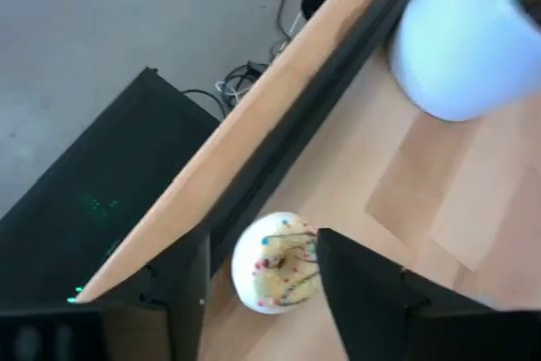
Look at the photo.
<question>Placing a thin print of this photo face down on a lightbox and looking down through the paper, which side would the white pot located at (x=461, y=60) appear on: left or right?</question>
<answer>left</answer>
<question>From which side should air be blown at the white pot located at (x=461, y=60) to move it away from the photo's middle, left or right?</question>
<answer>left</answer>
